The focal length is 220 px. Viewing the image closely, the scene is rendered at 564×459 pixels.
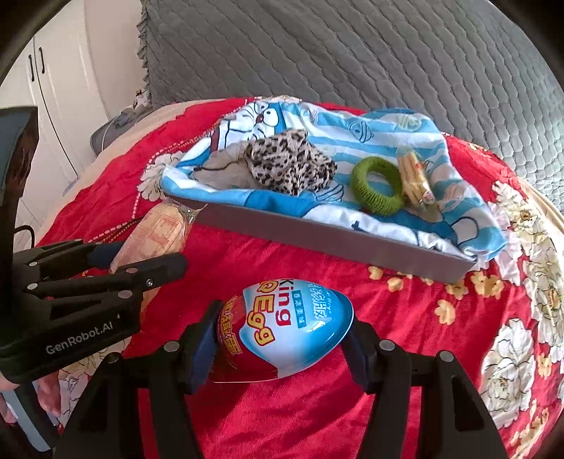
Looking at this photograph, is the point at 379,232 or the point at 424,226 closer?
the point at 379,232

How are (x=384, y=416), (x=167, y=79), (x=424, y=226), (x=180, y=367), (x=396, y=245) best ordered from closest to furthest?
(x=384, y=416)
(x=180, y=367)
(x=396, y=245)
(x=424, y=226)
(x=167, y=79)

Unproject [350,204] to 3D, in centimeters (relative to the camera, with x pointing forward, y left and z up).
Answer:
(20.7, -7.1, 4.2)

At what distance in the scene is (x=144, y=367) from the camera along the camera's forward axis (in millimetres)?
62

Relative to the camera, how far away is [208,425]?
0.099 meters

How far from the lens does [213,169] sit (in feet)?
0.599

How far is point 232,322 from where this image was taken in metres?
0.084

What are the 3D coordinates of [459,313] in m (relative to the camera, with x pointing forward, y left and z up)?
(0.129, -0.150, -0.056)

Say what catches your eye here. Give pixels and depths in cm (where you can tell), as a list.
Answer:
- King Egg [285, 328]: 7.7 cm
- white cupboard [52, 87]
- packet [157, 240]: 13.0 cm

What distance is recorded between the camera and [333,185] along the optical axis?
0.224 m

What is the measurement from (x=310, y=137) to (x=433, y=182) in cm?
19.1

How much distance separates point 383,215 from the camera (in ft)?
0.621

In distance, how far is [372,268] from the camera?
0.167 meters

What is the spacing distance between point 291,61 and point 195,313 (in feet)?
1.872

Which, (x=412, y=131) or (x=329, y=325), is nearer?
(x=329, y=325)

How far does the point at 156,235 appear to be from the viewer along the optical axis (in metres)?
0.132

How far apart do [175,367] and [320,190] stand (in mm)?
206

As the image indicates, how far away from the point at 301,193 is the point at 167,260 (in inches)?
4.69
